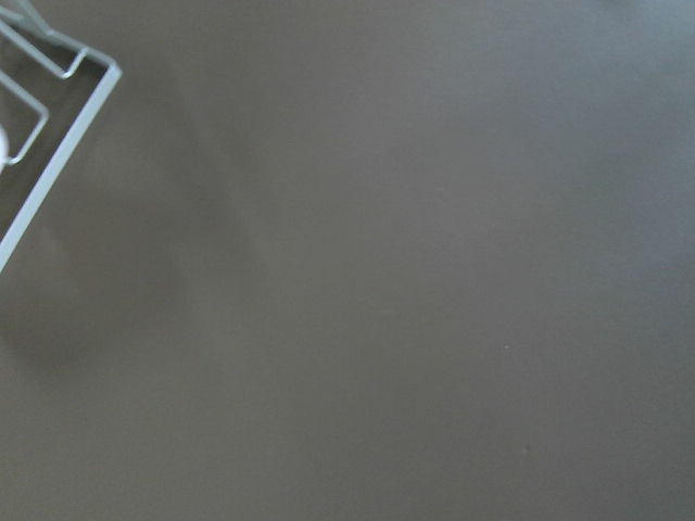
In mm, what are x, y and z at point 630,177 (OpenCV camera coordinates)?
(228, -70, 407)

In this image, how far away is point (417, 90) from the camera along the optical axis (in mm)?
409

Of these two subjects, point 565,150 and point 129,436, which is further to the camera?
point 565,150

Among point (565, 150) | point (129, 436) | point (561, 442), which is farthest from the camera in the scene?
point (565, 150)

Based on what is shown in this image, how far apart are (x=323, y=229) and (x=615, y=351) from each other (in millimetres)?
244

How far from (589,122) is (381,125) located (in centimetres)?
16.9

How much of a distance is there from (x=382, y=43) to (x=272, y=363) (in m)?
0.269

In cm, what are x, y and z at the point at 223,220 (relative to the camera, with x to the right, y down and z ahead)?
(-9.5, -3.3, 38.6)

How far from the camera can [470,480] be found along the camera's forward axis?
373 mm

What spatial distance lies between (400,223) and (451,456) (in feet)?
0.589

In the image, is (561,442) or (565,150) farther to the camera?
(565,150)

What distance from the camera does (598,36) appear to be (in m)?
0.421

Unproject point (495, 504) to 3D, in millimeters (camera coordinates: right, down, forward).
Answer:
(108, 177, 370)

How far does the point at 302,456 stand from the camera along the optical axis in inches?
14.62

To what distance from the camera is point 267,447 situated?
1.216 ft

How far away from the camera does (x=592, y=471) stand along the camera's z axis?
377 millimetres

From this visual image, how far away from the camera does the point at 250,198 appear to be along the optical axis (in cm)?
39.1

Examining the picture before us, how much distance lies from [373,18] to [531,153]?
16.9cm

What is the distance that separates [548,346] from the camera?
0.388 meters

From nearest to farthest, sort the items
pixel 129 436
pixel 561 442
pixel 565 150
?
pixel 129 436 → pixel 561 442 → pixel 565 150

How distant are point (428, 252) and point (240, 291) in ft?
0.482

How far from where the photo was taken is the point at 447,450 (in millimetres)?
376
